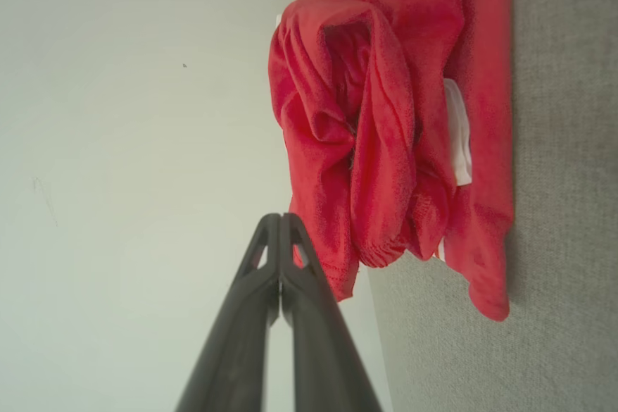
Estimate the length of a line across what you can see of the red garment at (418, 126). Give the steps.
True span ≈ 12.6 cm
Edge pixels: (282, 127), (510, 126)
Span in the image = sqrt((510 - 282)^2 + (127 - 126)^2) = 228 px
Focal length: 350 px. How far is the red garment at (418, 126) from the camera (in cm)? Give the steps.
Depth = focal length * true span / span in the image = 350 * 12.6 / 228 = 19.3 cm
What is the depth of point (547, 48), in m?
0.15
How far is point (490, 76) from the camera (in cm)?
18.2
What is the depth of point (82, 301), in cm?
62.4
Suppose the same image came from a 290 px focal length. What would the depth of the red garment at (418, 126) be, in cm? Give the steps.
Depth = focal length * true span / span in the image = 290 * 12.6 / 228 = 16.0 cm
